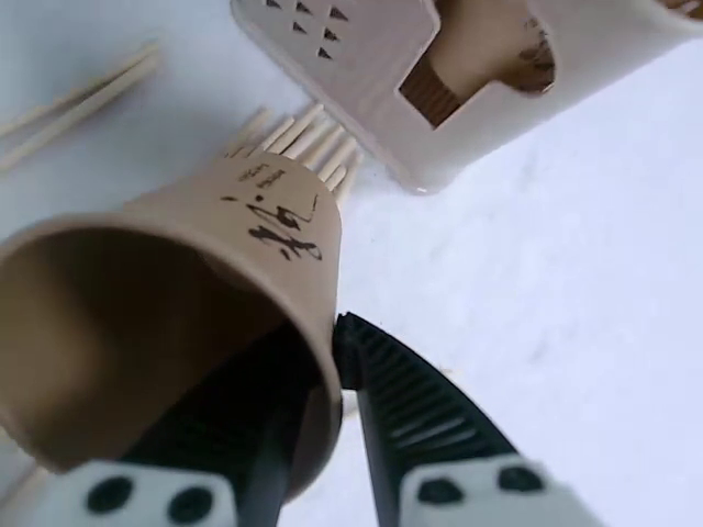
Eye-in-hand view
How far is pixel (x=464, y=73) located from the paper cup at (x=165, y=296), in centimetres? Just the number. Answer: 12.4
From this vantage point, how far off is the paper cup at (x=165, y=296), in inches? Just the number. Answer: 6.4
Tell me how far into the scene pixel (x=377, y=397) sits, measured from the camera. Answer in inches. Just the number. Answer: 4.0
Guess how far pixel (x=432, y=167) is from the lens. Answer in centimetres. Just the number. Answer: 22.7
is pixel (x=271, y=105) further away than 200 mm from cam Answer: Yes.
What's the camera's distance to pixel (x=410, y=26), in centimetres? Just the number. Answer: 16.3
